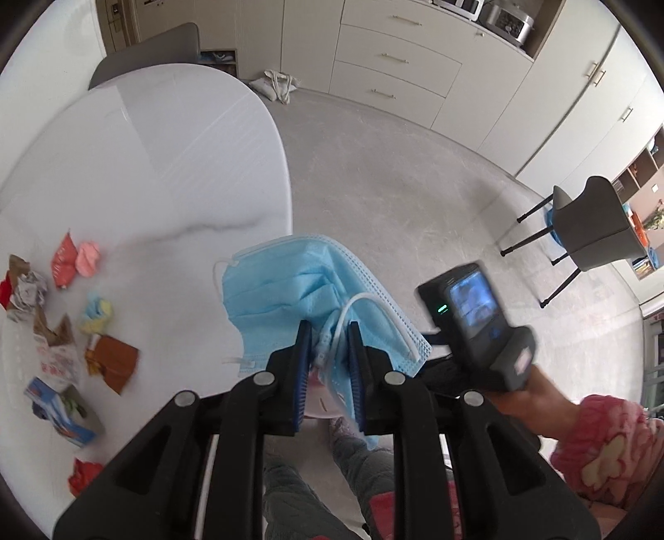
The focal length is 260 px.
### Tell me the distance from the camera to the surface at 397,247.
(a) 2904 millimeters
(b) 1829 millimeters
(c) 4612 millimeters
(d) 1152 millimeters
(d) 1152 millimeters

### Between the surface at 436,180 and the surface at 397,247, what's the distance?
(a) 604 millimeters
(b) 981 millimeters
(a) 604 millimeters

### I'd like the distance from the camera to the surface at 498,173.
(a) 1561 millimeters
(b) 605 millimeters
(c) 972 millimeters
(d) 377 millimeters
(a) 1561 millimeters

